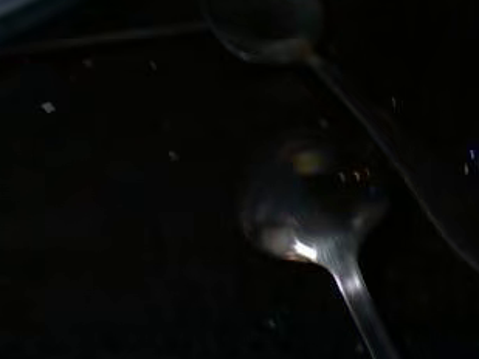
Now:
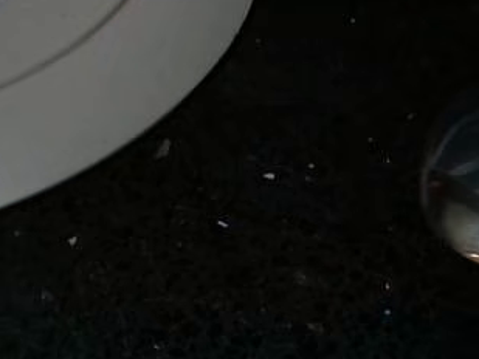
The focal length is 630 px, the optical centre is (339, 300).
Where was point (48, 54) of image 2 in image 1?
out of view
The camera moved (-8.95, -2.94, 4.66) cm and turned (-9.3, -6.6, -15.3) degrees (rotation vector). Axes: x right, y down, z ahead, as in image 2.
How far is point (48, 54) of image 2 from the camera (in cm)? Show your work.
Match in image 1: out of view, so can't triangulate
Depth by eye: about 16.3 cm
